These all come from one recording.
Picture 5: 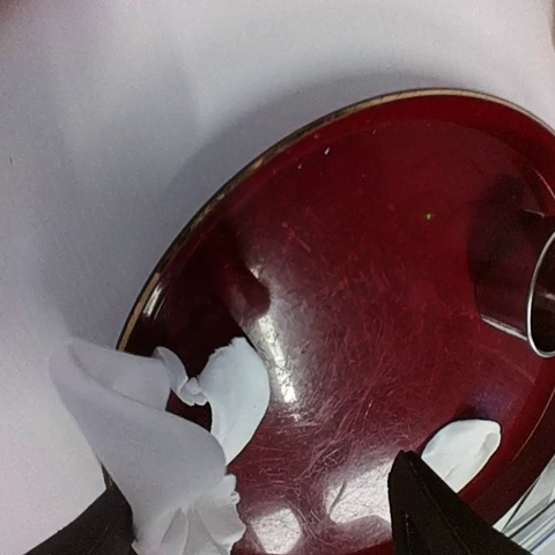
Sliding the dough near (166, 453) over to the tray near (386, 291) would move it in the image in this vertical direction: up.
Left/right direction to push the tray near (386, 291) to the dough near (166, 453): left.
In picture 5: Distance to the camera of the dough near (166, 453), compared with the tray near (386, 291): closer.
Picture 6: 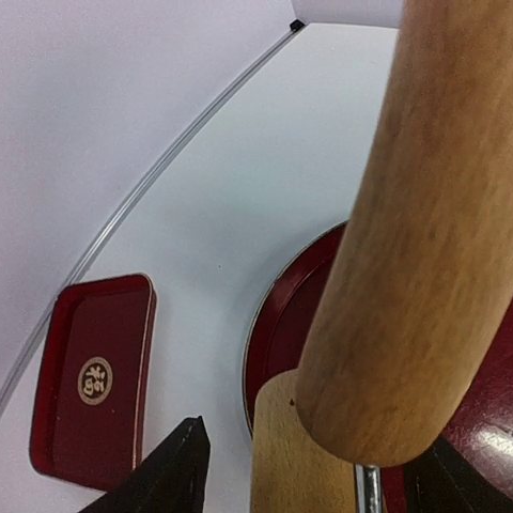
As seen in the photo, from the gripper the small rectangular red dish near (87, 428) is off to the left.
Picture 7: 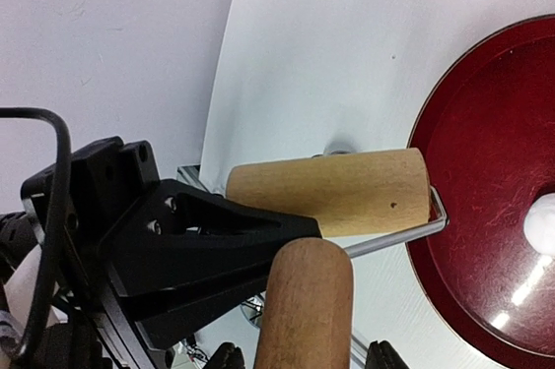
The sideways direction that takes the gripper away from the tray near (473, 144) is left.
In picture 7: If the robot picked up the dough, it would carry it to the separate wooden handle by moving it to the left in the frame.
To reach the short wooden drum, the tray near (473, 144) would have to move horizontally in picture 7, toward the left.
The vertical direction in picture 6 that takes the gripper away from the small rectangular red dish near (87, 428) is up.
